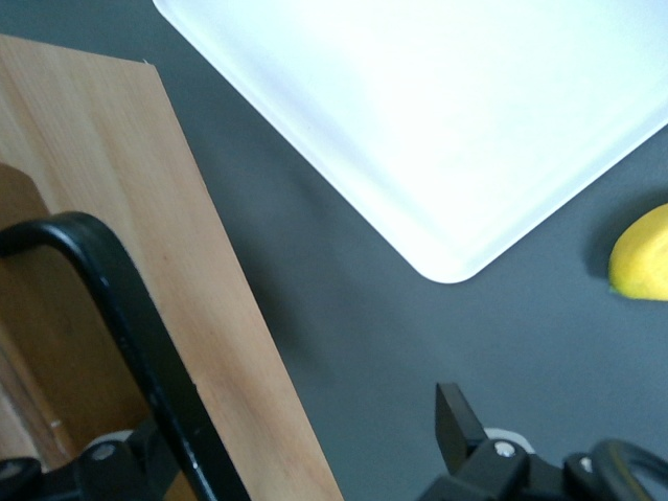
Input: What's the camera's distance to the spot at (x=109, y=410), in cm? Digits only.
Output: 13.4
Input: For this image, determine the depth of the spot at (x=151, y=26). I need it in cm. Digits only.
Output: 36.3
Input: camera to the spot at (x=468, y=18) distance pls
I need it in cm. Digits only.
Output: 28.7
Input: Distance from camera: which is greater, the spot at (x=61, y=285) or the spot at (x=555, y=423)?
Output: spot at (x=555, y=423)
